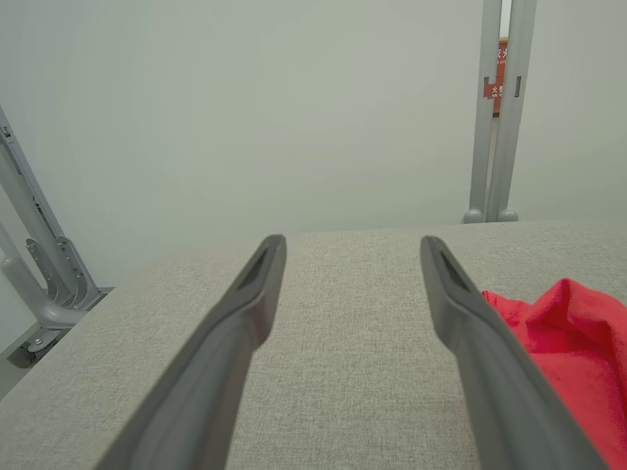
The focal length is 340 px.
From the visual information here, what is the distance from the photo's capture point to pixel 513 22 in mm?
509

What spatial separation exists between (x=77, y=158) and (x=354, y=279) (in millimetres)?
741

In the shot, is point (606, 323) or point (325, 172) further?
point (325, 172)

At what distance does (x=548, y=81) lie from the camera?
0.54m

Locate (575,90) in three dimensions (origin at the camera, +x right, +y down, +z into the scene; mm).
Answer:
(457, -254, 534)

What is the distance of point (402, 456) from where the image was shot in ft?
0.59

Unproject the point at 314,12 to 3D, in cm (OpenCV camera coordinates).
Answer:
(0.1, -37.9, 55.7)

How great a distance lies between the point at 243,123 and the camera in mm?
671

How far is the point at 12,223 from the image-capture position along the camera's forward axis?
2.672 ft

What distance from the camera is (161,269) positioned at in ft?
1.39

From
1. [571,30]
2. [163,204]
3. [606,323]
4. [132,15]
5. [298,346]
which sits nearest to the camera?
[606,323]

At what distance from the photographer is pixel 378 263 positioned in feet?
1.12

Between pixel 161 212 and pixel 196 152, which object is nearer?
pixel 196 152

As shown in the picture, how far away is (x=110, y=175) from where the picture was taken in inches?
30.52

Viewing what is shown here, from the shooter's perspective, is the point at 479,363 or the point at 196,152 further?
the point at 196,152

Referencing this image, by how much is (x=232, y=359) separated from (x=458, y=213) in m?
0.71

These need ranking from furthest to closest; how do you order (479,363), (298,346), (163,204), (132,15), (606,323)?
(163,204), (132,15), (298,346), (606,323), (479,363)

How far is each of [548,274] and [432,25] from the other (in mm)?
465

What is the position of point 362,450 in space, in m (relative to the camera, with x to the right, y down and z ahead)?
(0.028, 0.122, 0.188)

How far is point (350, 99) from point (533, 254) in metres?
0.43

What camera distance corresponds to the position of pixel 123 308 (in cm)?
36.5

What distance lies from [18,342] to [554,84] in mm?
1235

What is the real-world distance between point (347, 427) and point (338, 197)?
55.5cm
